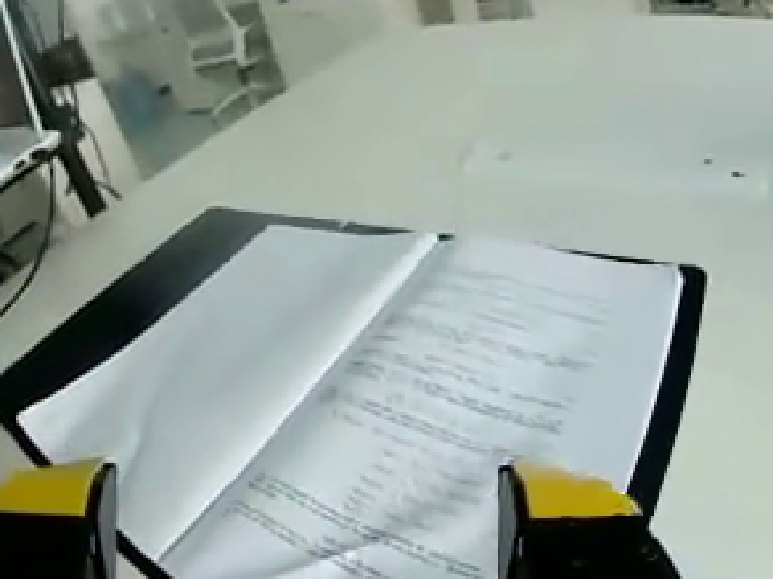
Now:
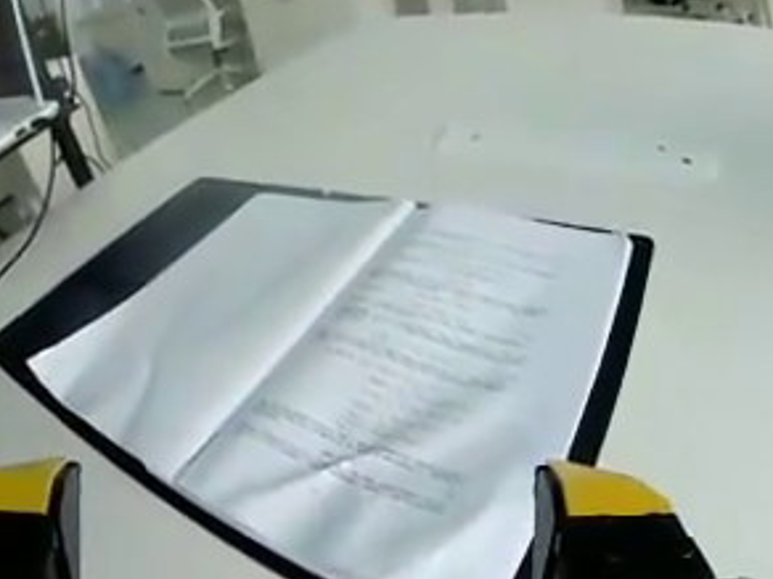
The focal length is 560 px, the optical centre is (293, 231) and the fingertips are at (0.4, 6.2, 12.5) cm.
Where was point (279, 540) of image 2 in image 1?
out of view
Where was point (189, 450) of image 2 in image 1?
[178, 528]
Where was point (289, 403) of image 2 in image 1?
[289, 478]
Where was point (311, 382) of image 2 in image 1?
[314, 453]
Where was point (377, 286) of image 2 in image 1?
[393, 337]
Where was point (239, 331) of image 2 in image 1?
[240, 388]
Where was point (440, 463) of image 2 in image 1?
[459, 555]
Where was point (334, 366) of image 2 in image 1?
[341, 434]
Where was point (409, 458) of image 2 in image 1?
[422, 548]
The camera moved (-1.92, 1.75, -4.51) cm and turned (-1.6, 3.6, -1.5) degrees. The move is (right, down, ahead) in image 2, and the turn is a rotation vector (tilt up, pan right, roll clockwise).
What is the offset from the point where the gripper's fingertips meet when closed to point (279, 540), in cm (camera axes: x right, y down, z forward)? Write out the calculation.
Same point in image 1: out of view, so can't triangulate
Estimated depth ~ 24.0 cm
Right of the camera ~ -0.7 cm
Down from the camera ~ 14.9 cm
Offset = (right, down, depth) - fingertips = (-0.7, 14.9, 24.0) - (0.4, 6.2, 12.5) = (-1.1, 8.7, 11.5) cm
Between the fingers? no
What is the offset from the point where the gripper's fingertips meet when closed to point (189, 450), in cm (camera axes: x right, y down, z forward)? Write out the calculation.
Same point in image 1: (178, 528)
Lens distortion: too large to triangulate
Estimated depth ~ 30.1 cm
Right of the camera ~ -6.0 cm
Down from the camera ~ 12.7 cm
Offset = (right, down, depth) - fingertips = (-6.0, 12.7, 30.1) - (0.4, 6.2, 12.5) = (-6.4, 6.5, 17.6) cm
Between the fingers? no
